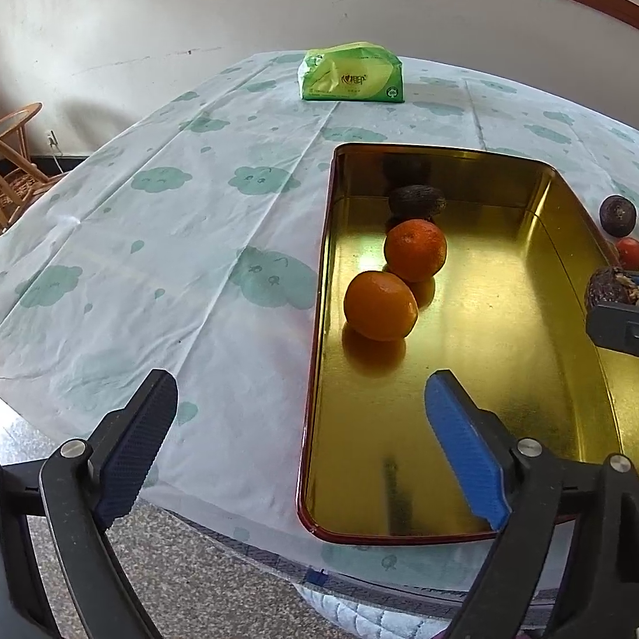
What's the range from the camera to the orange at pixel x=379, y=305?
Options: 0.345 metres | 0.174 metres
0.174 metres
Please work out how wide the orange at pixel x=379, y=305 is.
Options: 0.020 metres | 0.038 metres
0.038 metres
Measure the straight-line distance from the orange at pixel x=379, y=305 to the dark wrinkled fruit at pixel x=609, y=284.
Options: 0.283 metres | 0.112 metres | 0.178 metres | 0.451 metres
0.112 metres
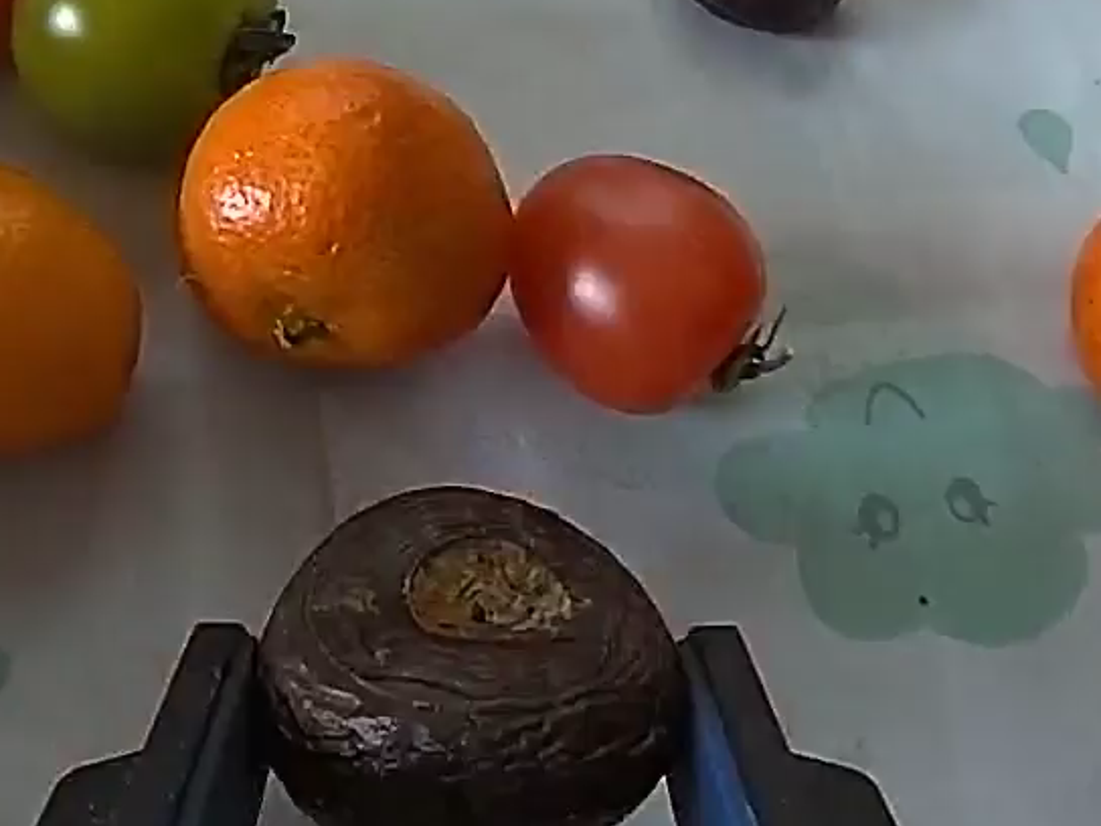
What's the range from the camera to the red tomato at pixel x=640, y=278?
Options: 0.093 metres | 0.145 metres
0.145 metres
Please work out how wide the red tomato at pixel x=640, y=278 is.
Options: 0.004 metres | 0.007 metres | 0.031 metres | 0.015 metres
0.031 metres
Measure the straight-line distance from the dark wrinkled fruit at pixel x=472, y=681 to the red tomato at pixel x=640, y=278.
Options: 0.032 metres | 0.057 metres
0.057 metres
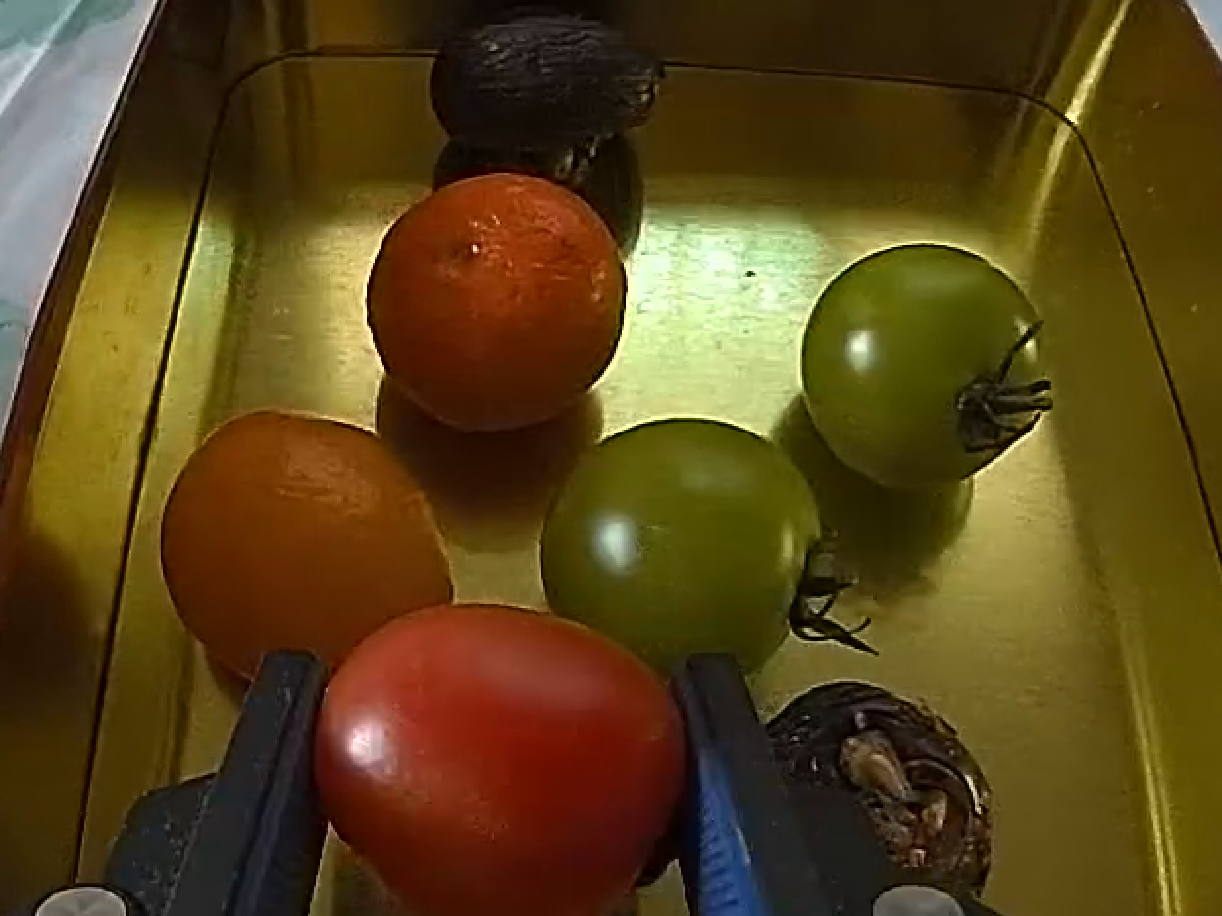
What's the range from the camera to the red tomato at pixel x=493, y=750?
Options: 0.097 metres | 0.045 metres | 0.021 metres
0.097 metres
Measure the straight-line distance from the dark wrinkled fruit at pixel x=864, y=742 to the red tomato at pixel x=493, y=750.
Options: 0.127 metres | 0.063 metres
0.063 metres
